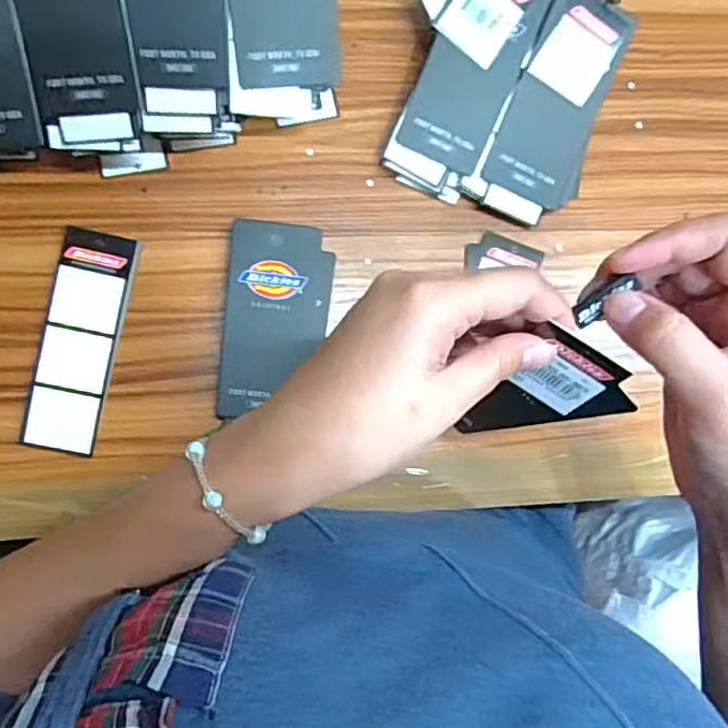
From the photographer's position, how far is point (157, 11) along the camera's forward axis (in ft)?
1.008

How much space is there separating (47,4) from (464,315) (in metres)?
0.249

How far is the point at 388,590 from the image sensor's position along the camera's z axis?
0.235 metres

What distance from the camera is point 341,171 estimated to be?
0.366 metres

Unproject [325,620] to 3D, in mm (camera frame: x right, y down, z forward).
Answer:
(-14, 93, 214)

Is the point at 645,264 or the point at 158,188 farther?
the point at 158,188

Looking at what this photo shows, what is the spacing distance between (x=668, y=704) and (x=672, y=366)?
11.2 centimetres

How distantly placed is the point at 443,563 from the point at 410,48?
29.5cm

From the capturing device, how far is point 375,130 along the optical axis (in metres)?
0.370

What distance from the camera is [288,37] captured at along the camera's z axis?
1.072ft

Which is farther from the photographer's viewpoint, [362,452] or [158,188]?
[158,188]

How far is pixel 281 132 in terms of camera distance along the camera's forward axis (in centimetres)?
36.1

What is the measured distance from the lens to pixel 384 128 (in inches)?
14.62

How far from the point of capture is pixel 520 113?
1.195 feet

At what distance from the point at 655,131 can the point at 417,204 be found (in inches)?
6.44

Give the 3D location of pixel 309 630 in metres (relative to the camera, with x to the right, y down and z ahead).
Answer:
(-0.019, 0.094, 0.208)

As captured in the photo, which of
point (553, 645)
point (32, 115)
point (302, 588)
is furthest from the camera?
point (32, 115)

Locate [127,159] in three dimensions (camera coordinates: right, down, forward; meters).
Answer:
(-0.132, -0.112, 0.347)

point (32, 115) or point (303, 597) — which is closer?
point (303, 597)

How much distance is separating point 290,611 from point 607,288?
17.0cm

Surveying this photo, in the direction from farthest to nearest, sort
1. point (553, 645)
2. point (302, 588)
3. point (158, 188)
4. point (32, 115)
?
point (158, 188)
point (32, 115)
point (302, 588)
point (553, 645)

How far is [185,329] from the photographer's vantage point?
1.124 ft

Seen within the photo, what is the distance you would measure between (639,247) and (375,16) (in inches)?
9.22
